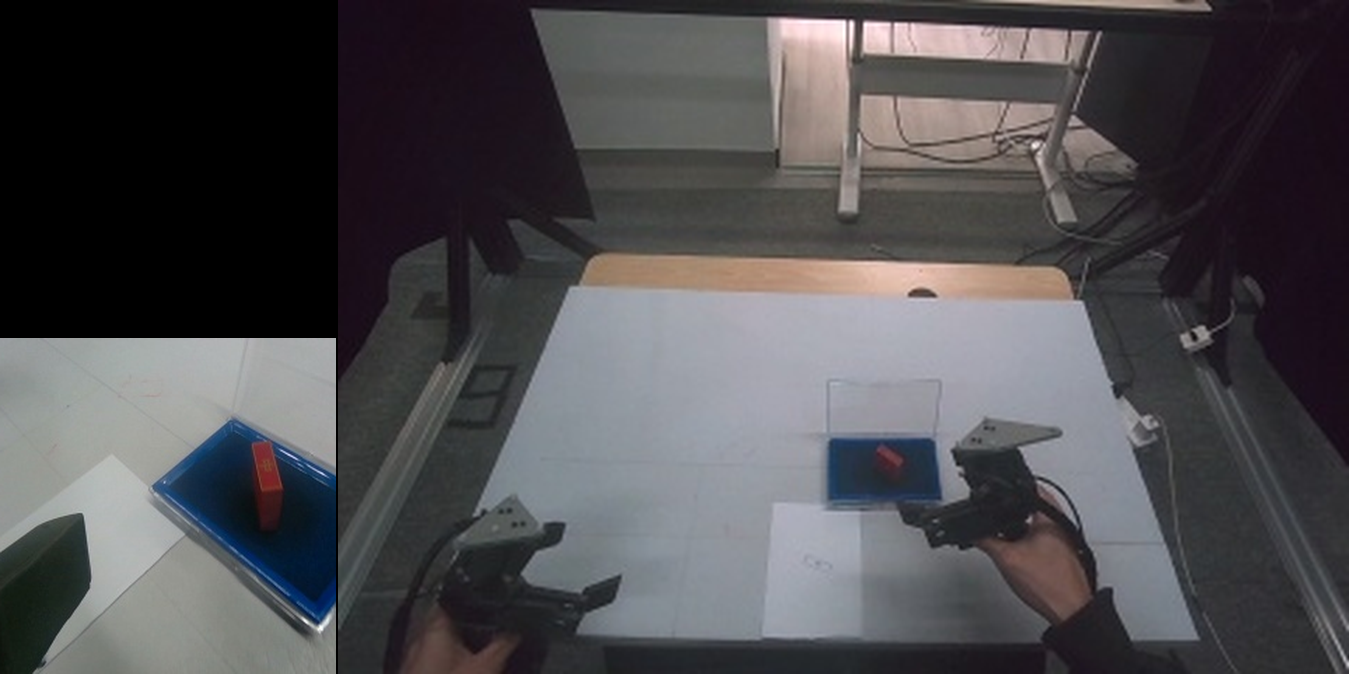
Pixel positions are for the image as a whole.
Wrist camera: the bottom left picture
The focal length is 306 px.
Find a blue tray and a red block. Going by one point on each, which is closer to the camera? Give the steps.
Blue tray: pixel (195, 483), depth ≈ 20.6 cm
Red block: pixel (265, 485), depth ≈ 14.6 cm
Depths: 14.6 < 20.6
Closer: red block
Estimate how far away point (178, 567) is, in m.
0.193
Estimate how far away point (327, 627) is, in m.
0.163
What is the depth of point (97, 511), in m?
0.225
